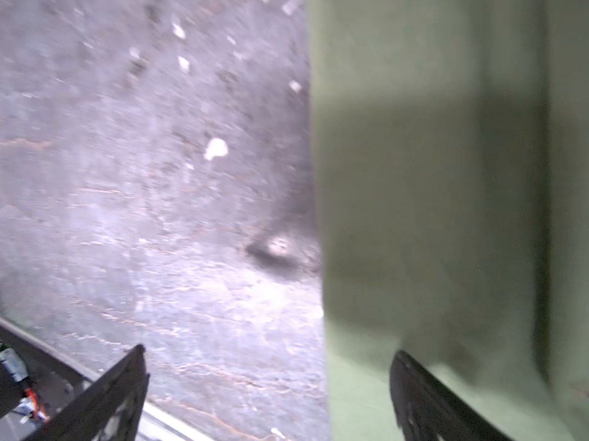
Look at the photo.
Is the surface at [188, 54] located more distant from the camera compared to the surface at [455, 61]? (Y/N)
Answer:
Y
Compare the surface at [25, 270] with the surface at [329, 58]: which one is closer to the camera?
Answer:
The surface at [329, 58]
Tell me how far into the scene the surface at [146, 138] sits, measured from the camera.
Answer:
125 millimeters
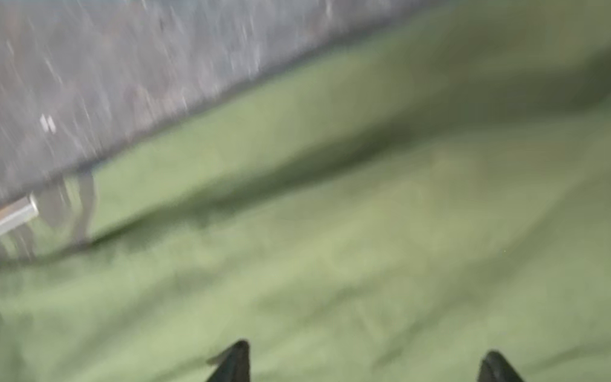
Is the surface at [259, 205] located more distant from the camera compared to the surface at [564, 295]? (Y/N)
Answer:
Y
Compare the surface at [303, 111] with the surface at [495, 120]: which one is closer to the camera?
Answer:
The surface at [495, 120]
Tell me how far into the scene the surface at [406, 252] sits, measured from the camera.
Answer:
172 millimeters
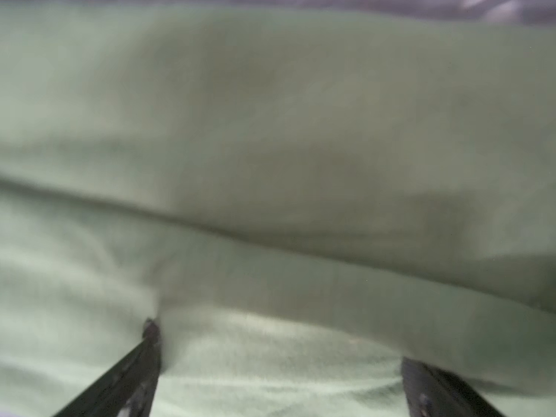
Is the surface at [15, 388] located more distant from the camera compared to the surface at [128, 146]? (Y/N)
Answer:
Y
Compare the surface at [3, 319] with the surface at [230, 208]: which one is closer to the camera?
Answer:
The surface at [230, 208]
Tell me how far into the scene the surface at [359, 343] sits, measured from the camera.
Answer:
91 millimeters
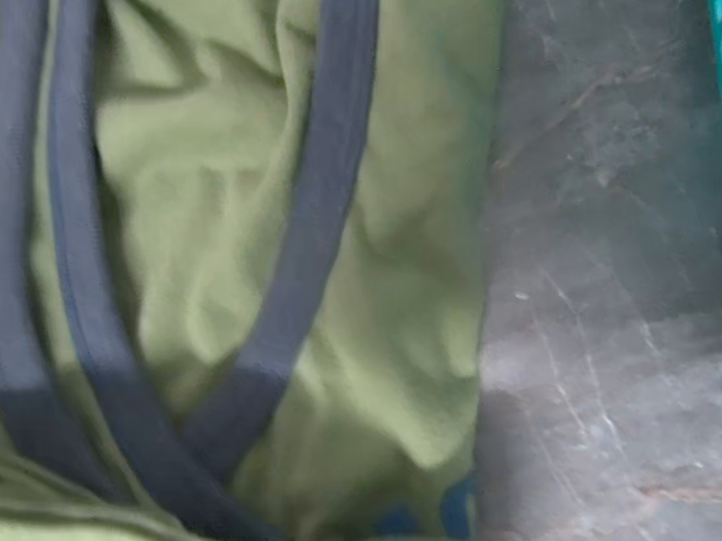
Is the surface at [555, 237] located more distant from the camera compared to the surface at [78, 145]? (Y/N)
Answer:
N
Tell me how far into the scene the surface at [509, 449] sits, measured from the camera.
Answer:
154 millimeters
